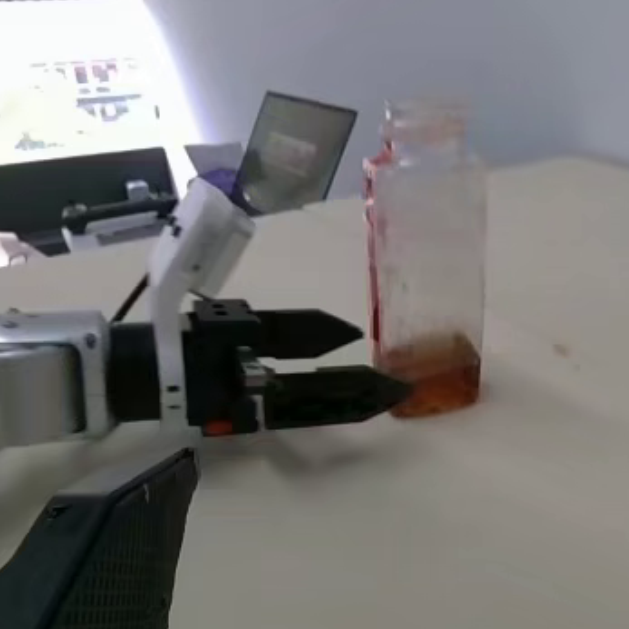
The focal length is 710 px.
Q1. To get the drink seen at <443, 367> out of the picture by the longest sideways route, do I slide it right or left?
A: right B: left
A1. B: left

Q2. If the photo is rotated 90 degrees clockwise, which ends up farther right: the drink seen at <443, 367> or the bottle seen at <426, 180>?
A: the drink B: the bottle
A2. B: the bottle

